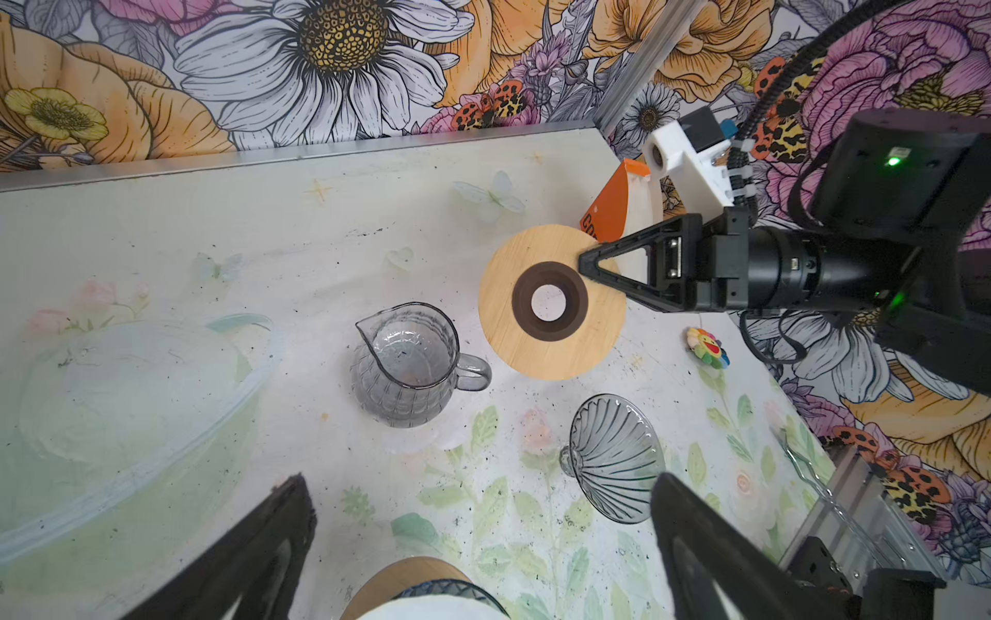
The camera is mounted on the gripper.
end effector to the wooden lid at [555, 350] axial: 7.1 inches
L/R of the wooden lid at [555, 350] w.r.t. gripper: right
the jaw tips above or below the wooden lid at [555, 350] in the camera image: below
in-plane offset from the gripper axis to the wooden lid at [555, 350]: right by 2.5 inches; down by 3.1 inches
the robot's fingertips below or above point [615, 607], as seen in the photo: above
